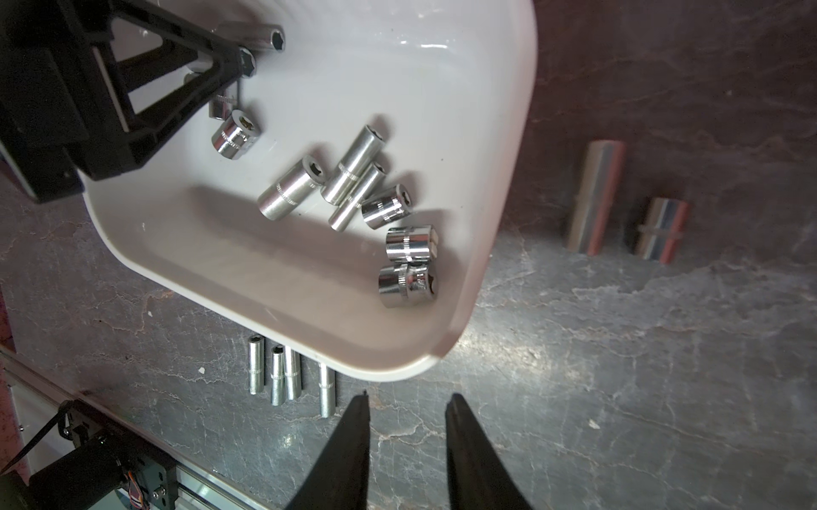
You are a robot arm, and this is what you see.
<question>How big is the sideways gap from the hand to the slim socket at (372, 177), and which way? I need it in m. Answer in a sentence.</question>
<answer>The left-right offset of the slim socket at (372, 177) with respect to the end effector is 0.020m to the left.</answer>
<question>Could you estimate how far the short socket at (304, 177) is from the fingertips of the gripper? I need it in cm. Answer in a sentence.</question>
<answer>From the end effector fingertips to the short socket at (304, 177) it is 14.4cm.</answer>
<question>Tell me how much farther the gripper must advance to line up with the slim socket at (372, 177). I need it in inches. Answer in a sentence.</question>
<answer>The forward distance from the fingertips along the gripper's axis to the slim socket at (372, 177) is 4.3in.</answer>
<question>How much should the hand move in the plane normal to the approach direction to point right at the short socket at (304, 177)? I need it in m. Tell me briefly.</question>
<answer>Go 0.065m to the left and 0.045m up.</answer>
